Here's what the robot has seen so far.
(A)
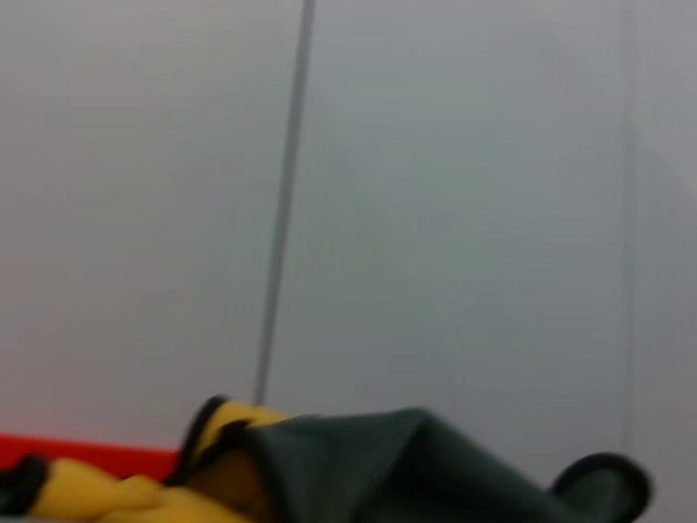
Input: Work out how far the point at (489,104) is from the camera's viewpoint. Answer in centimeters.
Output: 59.2 centimeters
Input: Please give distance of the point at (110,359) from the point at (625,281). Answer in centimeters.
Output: 49.2 centimeters
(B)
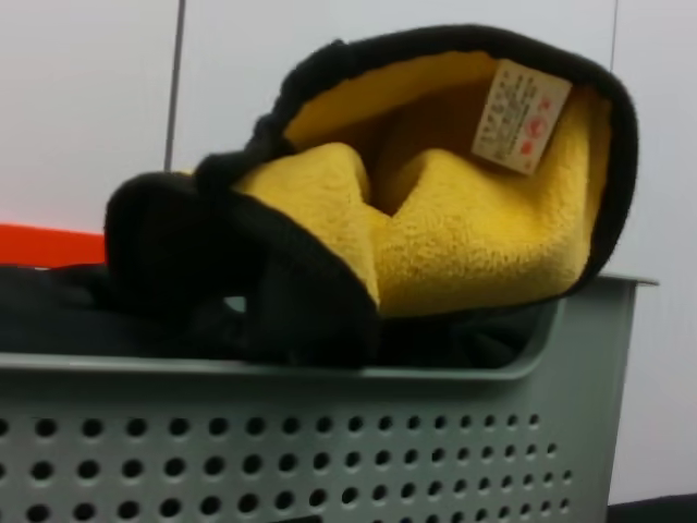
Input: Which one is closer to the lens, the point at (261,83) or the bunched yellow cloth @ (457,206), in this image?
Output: the bunched yellow cloth @ (457,206)
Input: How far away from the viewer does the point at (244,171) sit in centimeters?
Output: 16.0 centimeters
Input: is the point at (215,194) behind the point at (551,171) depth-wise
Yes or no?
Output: no
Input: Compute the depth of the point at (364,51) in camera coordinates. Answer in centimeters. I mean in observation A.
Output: 53.5 centimeters
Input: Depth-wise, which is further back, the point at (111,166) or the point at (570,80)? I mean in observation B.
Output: the point at (111,166)
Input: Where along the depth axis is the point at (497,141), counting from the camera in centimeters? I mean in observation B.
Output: 19.9 centimeters
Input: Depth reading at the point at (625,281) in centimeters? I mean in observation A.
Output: 66.2 centimeters
